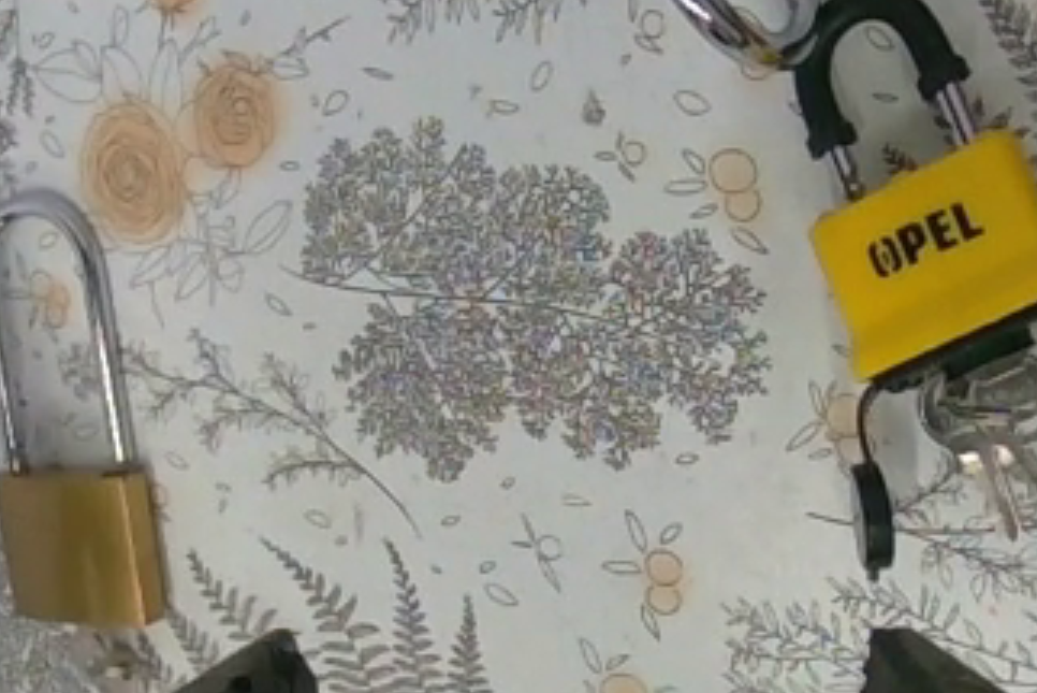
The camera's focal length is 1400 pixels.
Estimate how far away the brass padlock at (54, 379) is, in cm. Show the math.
True size: about 13.1 cm
Endpoints: (23, 191), (96, 627)
Size in the image = sqrt((96 - 23)^2 + (627 - 191)^2) = 442 px
Depth = focal length * true size / size in the image = 1400 * 13.1 / 442 = 41.5 cm
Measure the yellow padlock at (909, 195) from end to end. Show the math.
True size: about 8.1 cm
Endpoints: (819, 14), (990, 357)
Size in the image = sqrt((990 - 819)^2 + (357 - 14)^2) = 383 px
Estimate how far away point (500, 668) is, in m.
0.372
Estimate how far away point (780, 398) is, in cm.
31.9
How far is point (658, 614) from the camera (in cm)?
34.7
